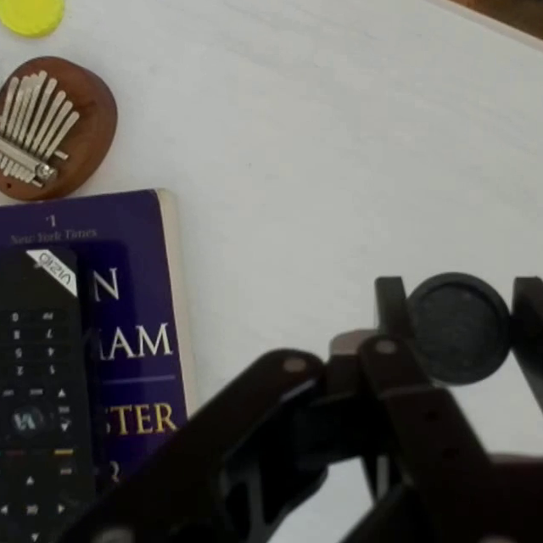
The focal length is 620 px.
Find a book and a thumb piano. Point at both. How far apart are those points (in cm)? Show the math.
Book: pixel (142, 355), depth ~ 28.0 cm
Thumb piano: pixel (85, 126), depth ~ 28.7 cm
Difference across the image ~ 10.8 cm
Depth difference = 28.7 - 28.0 = 0.7 cm
Distance = sqrt(difference across the image**2 + depth difference**2) = sqrt(10.8**2 + 0.7**2) = 10.8 cm
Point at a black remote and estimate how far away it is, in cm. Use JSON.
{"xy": [17, 389], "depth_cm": 27.0}
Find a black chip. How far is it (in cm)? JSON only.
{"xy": [456, 329], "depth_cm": 17.1}
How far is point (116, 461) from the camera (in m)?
0.283
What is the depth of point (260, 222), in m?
0.299
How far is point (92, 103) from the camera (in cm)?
28.6
